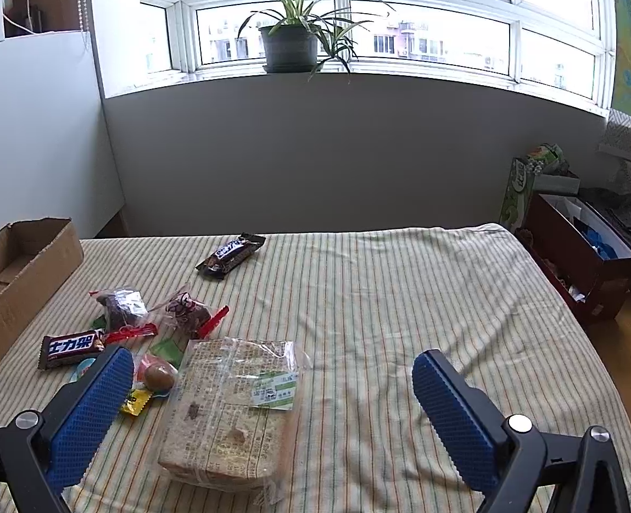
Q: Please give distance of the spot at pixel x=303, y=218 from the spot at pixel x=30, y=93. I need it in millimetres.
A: 742 mm
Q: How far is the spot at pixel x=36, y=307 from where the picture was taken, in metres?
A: 0.303 m
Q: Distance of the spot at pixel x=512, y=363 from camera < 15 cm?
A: nope
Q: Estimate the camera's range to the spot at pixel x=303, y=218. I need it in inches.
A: 35.6 in
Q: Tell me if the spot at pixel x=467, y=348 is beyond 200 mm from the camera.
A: yep
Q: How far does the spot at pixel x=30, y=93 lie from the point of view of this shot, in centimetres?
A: 43.0 cm
